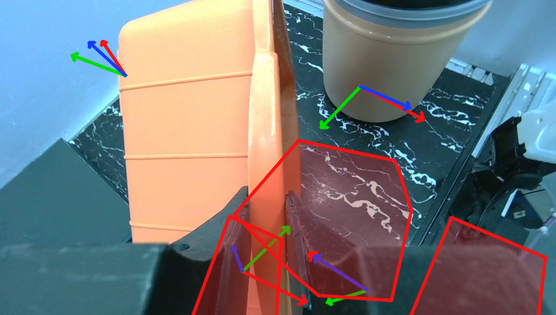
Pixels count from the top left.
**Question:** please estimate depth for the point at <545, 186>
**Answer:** 49.3 cm

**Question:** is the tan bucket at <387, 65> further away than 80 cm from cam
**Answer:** no

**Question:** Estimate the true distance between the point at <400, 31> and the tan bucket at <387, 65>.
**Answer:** 6.6 cm

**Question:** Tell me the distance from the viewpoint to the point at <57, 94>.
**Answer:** 59.8 cm

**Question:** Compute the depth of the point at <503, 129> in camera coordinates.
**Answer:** 41.4 cm

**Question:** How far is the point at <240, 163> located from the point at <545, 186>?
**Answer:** 59.7 cm

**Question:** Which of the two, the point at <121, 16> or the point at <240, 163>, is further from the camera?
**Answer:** the point at <121, 16>

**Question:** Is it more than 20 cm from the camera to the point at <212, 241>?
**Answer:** no

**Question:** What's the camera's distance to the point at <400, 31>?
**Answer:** 35.4 cm

